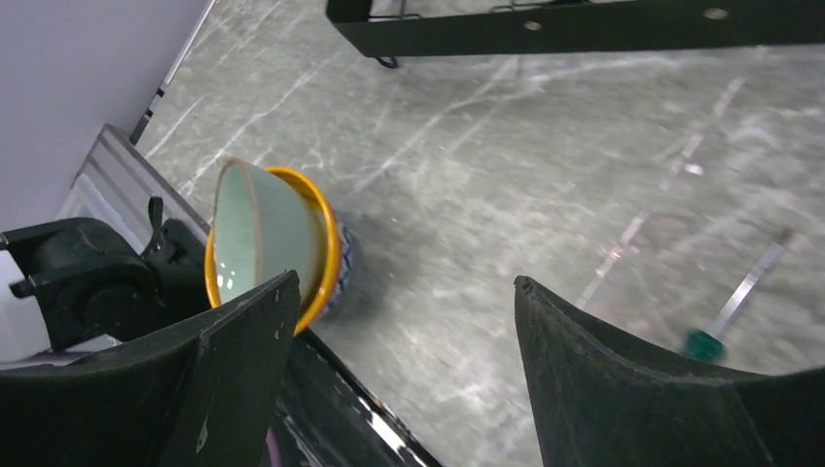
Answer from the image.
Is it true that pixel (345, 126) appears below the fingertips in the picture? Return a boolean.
False
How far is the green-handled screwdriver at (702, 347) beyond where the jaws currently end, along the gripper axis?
About 18 millimeters
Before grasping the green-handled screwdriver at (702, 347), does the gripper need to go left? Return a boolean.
False
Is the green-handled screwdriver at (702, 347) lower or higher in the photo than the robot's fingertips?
Lower
